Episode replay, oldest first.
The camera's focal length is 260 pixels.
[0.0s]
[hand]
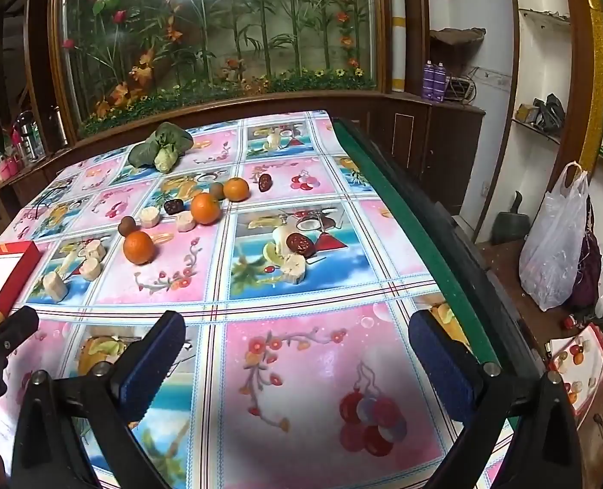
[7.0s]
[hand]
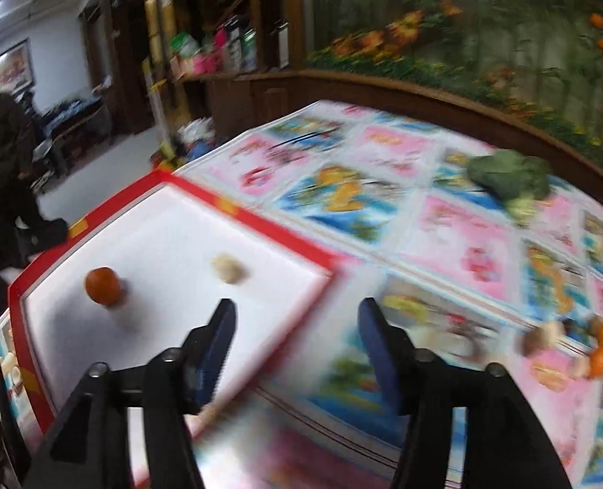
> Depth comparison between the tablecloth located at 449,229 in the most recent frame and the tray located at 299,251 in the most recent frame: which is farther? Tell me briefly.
Farther: the tablecloth
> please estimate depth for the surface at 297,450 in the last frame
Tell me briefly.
Close to 0.121 meters.
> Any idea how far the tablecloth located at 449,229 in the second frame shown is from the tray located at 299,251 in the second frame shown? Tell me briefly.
approx 0.166 meters
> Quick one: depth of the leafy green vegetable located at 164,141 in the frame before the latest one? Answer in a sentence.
It's roughly 0.424 meters from the lens.
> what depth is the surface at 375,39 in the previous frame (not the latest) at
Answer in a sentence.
It's 1.020 meters away.
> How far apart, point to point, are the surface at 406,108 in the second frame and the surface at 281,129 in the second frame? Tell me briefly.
0.829 meters
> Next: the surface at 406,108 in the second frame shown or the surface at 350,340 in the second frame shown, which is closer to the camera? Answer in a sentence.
The surface at 350,340 in the second frame shown is closer to the camera.
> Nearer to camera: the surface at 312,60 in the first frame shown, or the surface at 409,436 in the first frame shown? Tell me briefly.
the surface at 409,436 in the first frame shown
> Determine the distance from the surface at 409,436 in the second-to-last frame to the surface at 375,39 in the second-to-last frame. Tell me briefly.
Best guess: 1.513 meters.
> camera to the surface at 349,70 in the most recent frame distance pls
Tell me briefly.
Roughly 1.041 meters.
